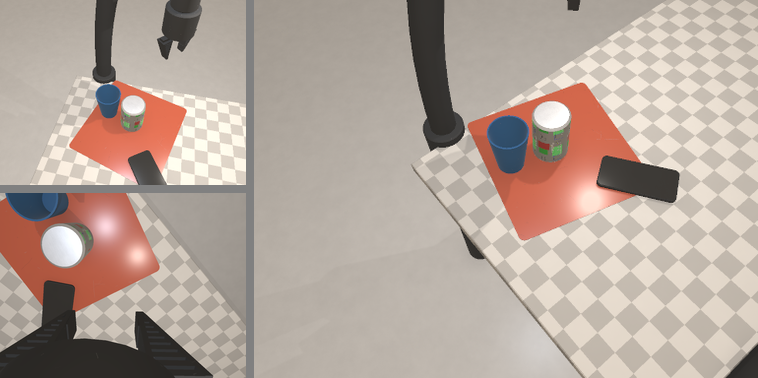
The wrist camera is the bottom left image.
Query: Distance of the phone at (56,300) from the lens? No need to be exact. Write numbers in words.
Result: forty-three centimetres
Query: Is the cup at (38,205) or is the can at (66,244) the farther one from the camera?
Result: the cup
Query: How much larger is the depth of the point at (224,233) than that of the point at (98,329)? No need to be exact. Write numbers in words.
Result: fifty-seven centimetres
Query: What depth would a depth sensor at the camera report for the point at (4,238)? No need to be exact. Write numbers in words.
Result: thirty-eight centimetres
Query: Depth of the point at (241,272) from the viewer? No need to be exact. Write numbers in words.
Result: one hundred fourteen centimetres
